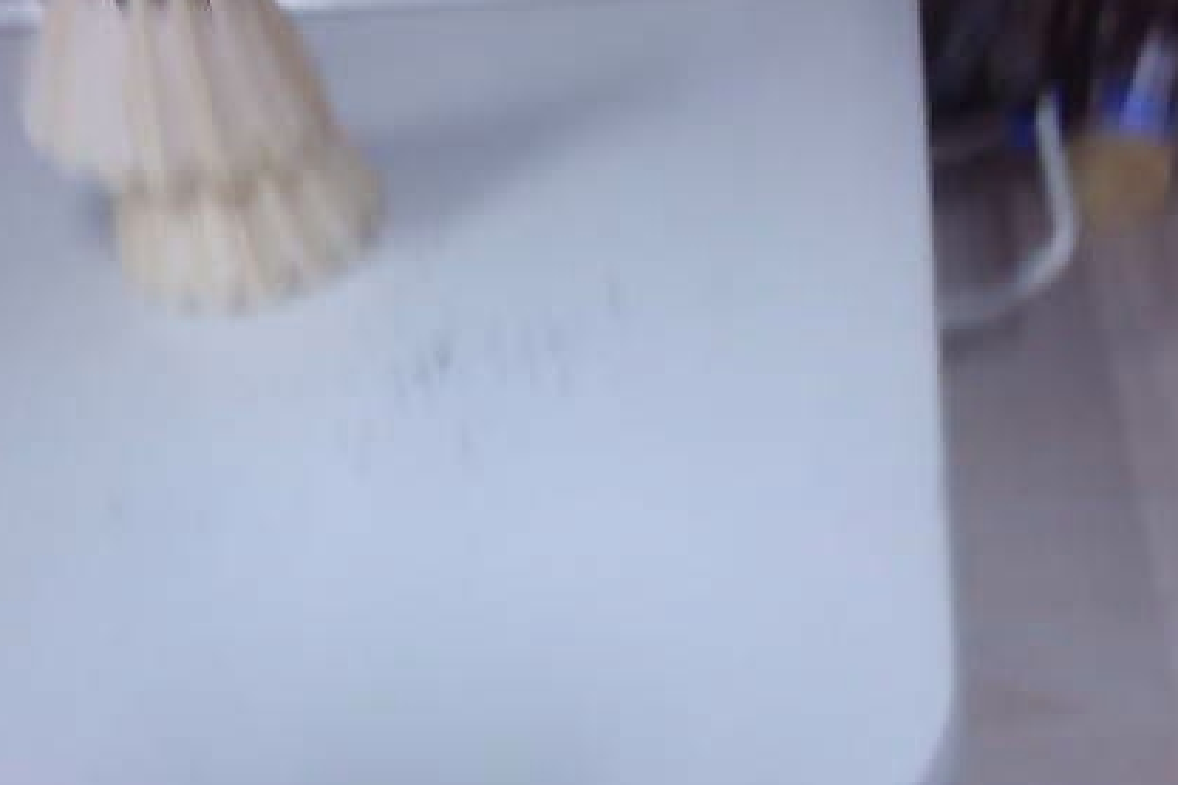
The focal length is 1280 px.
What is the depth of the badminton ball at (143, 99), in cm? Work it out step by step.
True size ~ 5.9 cm
Endpoints: (45, 152), (290, 22)
Apparent size = sqrt((290 - 45)**2 + (152 - 22)**2) = 277 px
Distance = focal length * true size / apparent size = 1280 * 5.9 / 277 = 27.3 cm
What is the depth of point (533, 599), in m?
0.208
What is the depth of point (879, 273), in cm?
26.3
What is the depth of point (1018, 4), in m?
0.387
